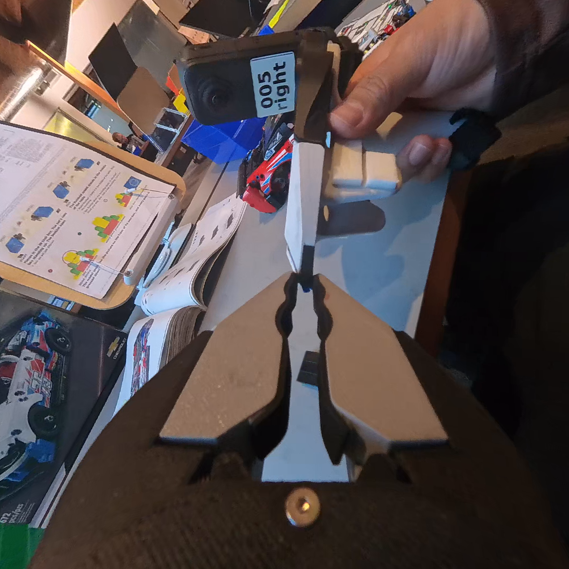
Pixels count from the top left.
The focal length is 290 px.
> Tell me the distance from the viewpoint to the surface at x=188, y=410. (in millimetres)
It's 70mm away.
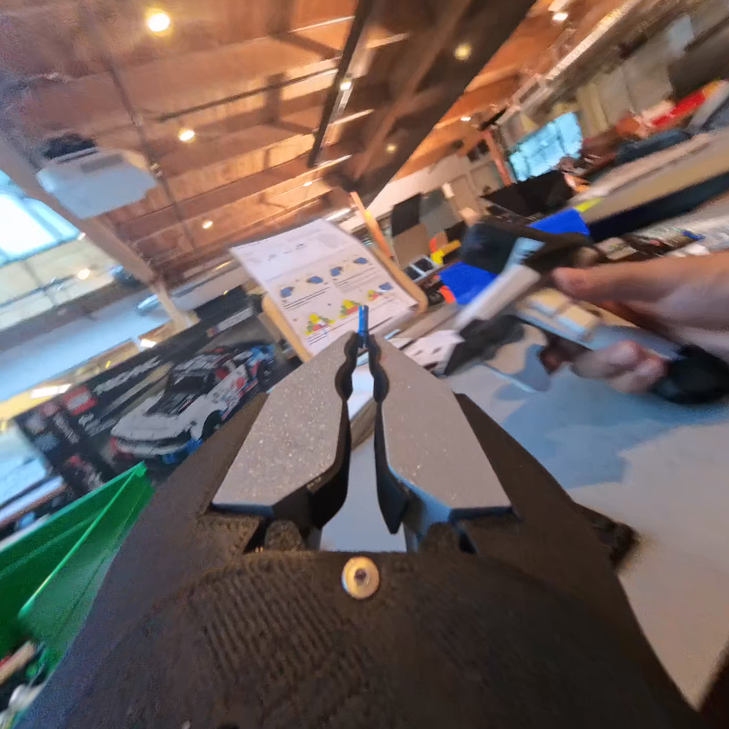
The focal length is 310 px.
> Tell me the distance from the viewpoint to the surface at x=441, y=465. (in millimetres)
It's 73mm away.
